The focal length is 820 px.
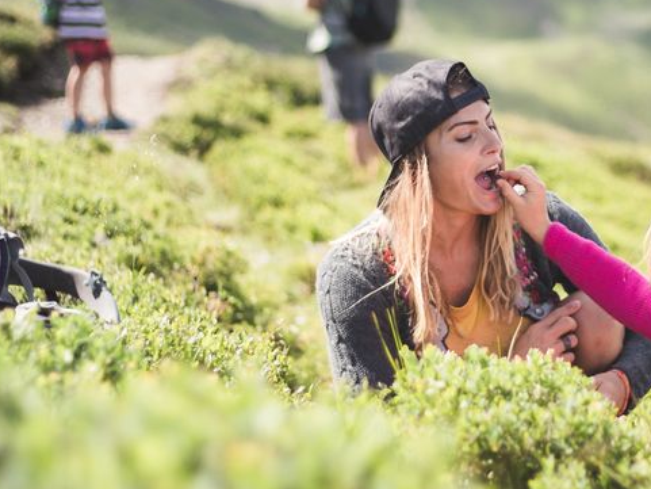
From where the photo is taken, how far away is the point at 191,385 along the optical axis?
2.05m

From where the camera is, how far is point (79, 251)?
6.62 metres

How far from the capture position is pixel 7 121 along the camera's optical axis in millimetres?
12022

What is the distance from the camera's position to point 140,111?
50.7 ft

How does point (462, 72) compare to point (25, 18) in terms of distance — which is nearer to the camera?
point (462, 72)

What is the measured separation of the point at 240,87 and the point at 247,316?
34.3 ft

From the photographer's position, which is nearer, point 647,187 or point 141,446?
point 141,446

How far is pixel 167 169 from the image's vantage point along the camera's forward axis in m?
10.5

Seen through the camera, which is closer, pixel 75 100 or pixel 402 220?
pixel 402 220

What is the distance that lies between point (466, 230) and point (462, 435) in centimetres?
197

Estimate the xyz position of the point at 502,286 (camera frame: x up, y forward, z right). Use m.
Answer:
(-0.25, 4.88, 1.07)

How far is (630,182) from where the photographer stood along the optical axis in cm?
1559

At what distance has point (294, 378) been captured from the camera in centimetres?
602

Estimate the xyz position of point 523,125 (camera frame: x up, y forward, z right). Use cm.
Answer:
(323, 2162, 538)

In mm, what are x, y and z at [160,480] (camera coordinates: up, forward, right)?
(-412, 1628, -275)

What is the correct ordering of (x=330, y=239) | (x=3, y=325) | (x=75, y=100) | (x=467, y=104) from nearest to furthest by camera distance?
(x=3, y=325) < (x=467, y=104) < (x=330, y=239) < (x=75, y=100)

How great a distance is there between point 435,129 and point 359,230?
77cm

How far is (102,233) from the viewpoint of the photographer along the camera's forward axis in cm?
688

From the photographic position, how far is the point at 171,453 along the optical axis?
1637 mm

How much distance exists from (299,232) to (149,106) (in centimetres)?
735

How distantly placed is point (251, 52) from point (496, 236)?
16950mm

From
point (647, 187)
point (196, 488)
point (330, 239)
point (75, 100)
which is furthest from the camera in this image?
point (647, 187)

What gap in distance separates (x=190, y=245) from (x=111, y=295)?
2.30 meters
